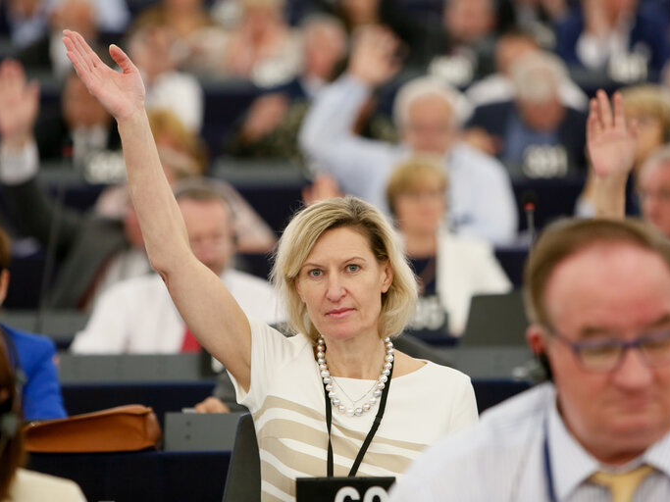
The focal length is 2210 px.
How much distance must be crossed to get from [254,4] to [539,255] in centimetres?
1400

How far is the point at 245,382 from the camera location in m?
4.98

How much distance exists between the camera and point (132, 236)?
10002 millimetres

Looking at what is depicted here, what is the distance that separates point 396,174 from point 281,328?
500 centimetres

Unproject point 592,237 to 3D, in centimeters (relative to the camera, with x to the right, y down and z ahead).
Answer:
(35, -2, 299)

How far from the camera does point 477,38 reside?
17.6 metres

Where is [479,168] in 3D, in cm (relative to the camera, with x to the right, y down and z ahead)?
(80, -46, 1234)

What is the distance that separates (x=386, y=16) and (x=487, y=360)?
35.2 ft

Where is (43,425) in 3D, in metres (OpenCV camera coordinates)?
(-0.70, 0.42, 5.32)

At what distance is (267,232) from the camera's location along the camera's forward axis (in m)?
11.6

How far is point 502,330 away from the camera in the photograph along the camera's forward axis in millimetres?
7726

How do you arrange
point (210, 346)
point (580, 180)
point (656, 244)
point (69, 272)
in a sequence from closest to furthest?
point (656, 244)
point (210, 346)
point (69, 272)
point (580, 180)

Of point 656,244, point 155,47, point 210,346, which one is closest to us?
point 656,244

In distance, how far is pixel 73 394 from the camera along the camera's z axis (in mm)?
6870

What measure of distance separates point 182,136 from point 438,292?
87.5 inches

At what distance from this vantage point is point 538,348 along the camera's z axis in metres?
3.19

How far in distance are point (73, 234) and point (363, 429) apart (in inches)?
231

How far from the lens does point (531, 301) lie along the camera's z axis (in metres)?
3.13

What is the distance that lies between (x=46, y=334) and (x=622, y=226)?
243 inches

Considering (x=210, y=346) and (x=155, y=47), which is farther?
(x=155, y=47)

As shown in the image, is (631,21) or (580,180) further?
(631,21)

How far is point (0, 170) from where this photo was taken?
1051 centimetres
